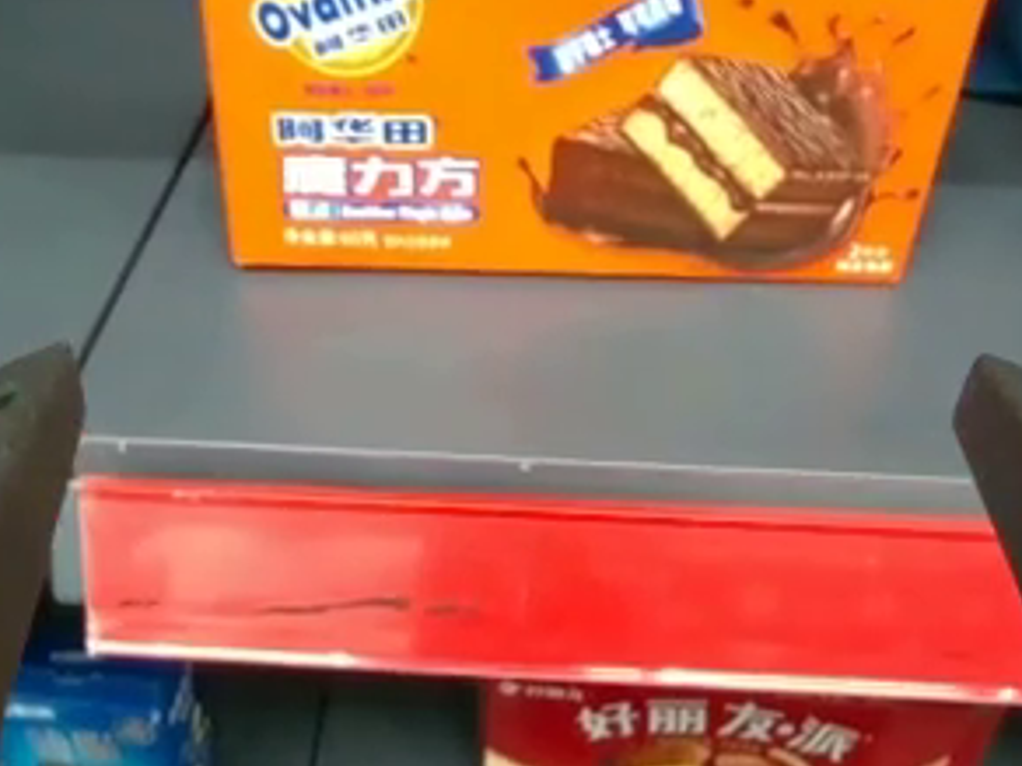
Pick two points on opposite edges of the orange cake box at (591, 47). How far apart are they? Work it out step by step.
True size ≈ 18.1 cm
Endpoints: (207, 38), (966, 57)
Size in the image = √((966 - 207)² + (57 - 38)²) = 759 px
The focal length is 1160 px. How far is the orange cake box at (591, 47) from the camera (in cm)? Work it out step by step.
Distance = focal length × true size / size in the image = 1160 × 18.1 / 759 = 27.7 cm
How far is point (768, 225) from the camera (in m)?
0.302
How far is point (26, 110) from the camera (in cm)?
38.8
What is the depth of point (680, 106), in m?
0.286
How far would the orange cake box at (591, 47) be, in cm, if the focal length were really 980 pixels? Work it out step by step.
Distance = focal length × true size / size in the image = 980 × 18.1 / 759 = 23.4 cm
